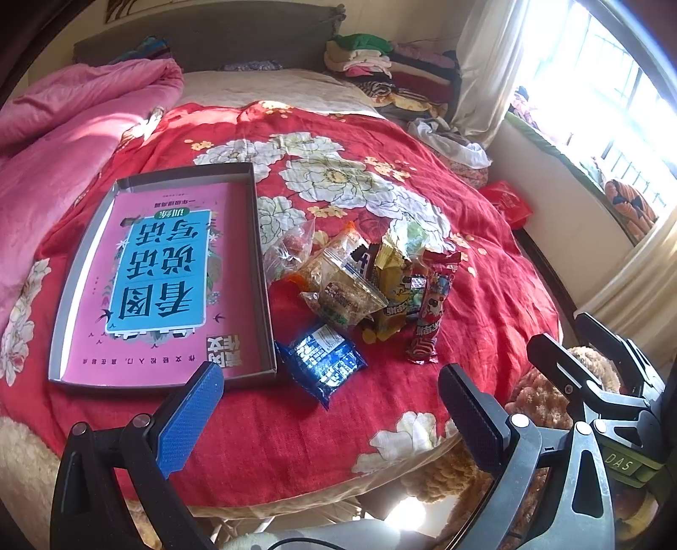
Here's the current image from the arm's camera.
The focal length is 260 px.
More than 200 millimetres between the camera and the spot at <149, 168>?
Yes.

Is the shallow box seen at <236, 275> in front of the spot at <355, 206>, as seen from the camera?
Yes.

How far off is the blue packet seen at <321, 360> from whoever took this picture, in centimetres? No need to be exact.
20 centimetres.

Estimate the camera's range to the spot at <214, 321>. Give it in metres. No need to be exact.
0.22 metres.

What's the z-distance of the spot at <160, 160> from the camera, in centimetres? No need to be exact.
34 centimetres.

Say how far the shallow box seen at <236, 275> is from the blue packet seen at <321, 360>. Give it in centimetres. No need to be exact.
12 centimetres.

